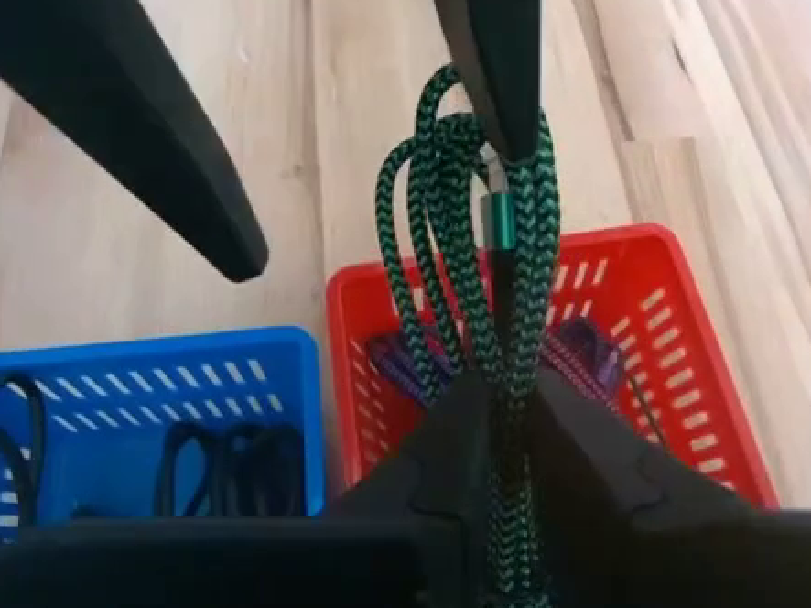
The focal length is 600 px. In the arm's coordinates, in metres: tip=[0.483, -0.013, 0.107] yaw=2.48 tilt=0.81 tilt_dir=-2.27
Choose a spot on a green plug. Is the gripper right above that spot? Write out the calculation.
Green plug: pixel (497, 235)
Going straight down, the gripper lands at: (509, 394)
Gap right in the picture ~ -0.005 m
Gap up in the picture ~ 0.016 m
Picture right, in the arm's axes = (cos(yaw), sin(yaw)) = (cos(2.48), sin(2.48)) = (-0.789, 0.614)
Picture up, in the arm's axes = (-sin(yaw), cos(yaw)) = (-0.614, -0.789)
Move = gap right * picture right + gap up * picture up = -0.005 * (-0.789, 0.614) + 0.016 * (-0.614, -0.789) = (-0.006, -0.016) m
Goal = tip + move = (0.483, -0.013) + (-0.006, -0.016) = (0.477, -0.029) m
Distance to move = sqrt((-0.006)**2 + (-0.016)**2) = 0.017 m
Lined up (within 0.02 m)? 0.017 < 0.02, so yes
